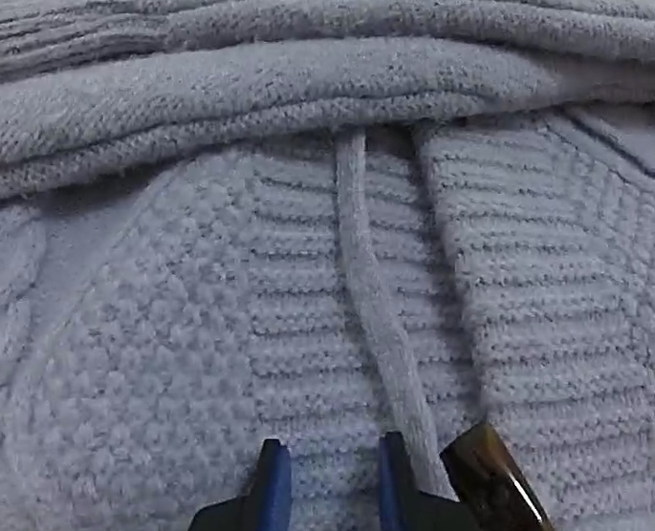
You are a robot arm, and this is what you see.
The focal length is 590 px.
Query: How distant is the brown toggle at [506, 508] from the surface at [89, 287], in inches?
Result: About 3.8 inches
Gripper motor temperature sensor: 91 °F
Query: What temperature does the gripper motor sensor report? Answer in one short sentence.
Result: The gripper motor sensor reports 91 °F.
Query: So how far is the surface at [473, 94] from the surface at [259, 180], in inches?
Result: About 2.4 inches
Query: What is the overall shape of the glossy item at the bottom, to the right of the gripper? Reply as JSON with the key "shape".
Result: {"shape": "elongated with a blunt end"}
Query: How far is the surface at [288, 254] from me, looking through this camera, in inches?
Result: About 5.2 inches
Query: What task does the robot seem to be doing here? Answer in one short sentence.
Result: It seems to be handling a knitted garment, perhaps reaching for its cord or toggle.
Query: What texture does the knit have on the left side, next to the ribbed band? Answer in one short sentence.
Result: It has a bumpy texture made of many small raised stitches.
